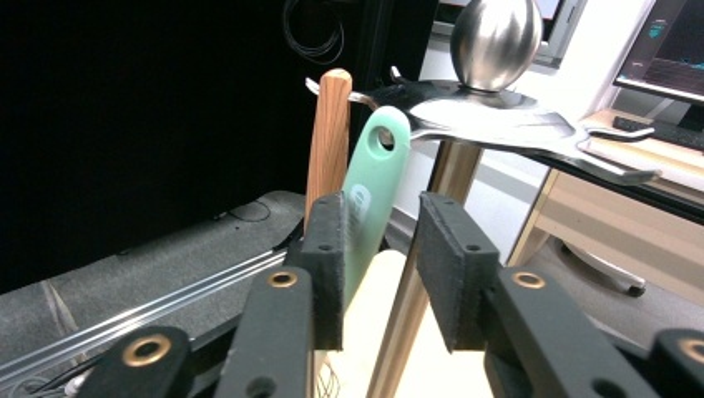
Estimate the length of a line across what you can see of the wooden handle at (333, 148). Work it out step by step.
Physical span ≈ 1.7 cm
Opposite edges: (311, 146), (347, 150)
Span in pixels = √((347 - 311)² + (150 - 146)²) = 36 px
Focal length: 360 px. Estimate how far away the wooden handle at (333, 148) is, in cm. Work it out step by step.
Distance from the camera = focal length × physical span / span in pixels = 360 × 1.7 / 36 = 17.0 cm
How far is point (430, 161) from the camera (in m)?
1.672
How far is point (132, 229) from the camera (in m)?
1.287
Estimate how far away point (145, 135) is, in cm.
116.1
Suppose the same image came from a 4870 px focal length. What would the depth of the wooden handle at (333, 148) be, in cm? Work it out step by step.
Distance from the camera = focal length × physical span / span in pixels = 4870 × 1.7 / 36 = 230.0 cm
